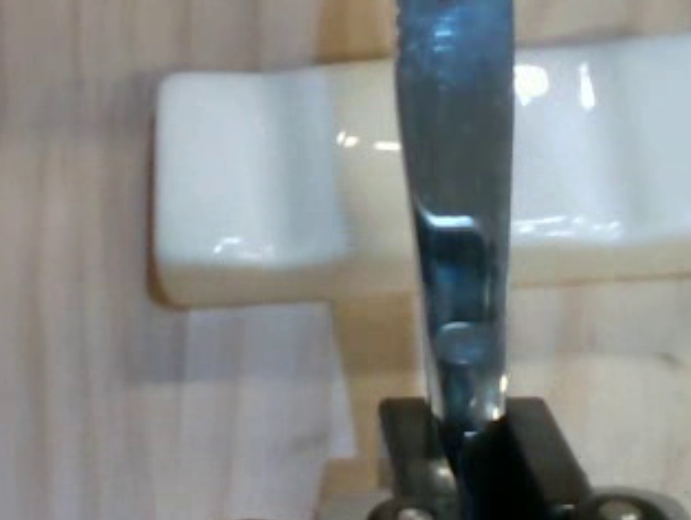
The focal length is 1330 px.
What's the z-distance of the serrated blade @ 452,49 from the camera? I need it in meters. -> approx. 0.166 meters
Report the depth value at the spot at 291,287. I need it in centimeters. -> approx. 24.9 centimeters
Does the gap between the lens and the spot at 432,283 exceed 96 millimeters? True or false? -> true
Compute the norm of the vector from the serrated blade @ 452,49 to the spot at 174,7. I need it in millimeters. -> approx. 123 millimeters
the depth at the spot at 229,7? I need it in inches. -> approx. 10.9 inches
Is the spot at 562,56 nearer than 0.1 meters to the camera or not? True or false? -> false
